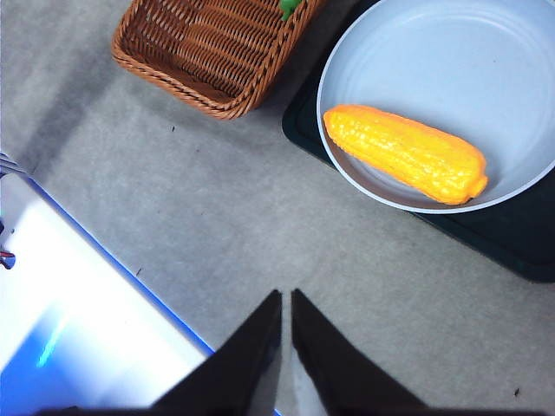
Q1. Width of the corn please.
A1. 0.045 metres

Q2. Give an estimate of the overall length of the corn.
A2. 0.136 metres

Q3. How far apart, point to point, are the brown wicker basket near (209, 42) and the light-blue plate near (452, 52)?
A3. 0.248 metres

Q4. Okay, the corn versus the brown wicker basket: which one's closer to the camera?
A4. the corn

